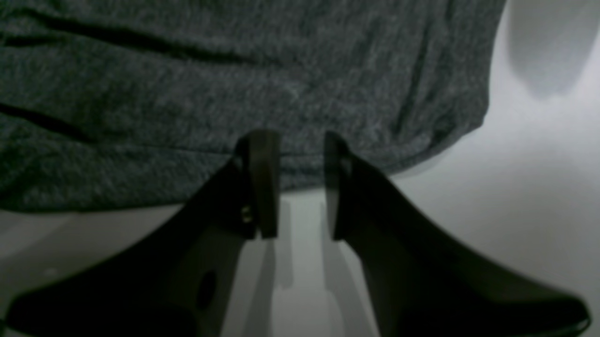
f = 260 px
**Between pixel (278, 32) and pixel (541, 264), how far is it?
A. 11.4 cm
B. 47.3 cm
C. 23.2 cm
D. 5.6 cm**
C

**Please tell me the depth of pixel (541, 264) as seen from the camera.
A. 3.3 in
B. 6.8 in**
B

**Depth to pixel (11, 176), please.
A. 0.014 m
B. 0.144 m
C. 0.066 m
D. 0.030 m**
B

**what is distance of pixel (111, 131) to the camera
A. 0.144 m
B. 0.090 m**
A

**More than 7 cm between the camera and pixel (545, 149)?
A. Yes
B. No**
A

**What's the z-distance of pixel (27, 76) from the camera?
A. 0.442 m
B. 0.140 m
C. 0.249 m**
B

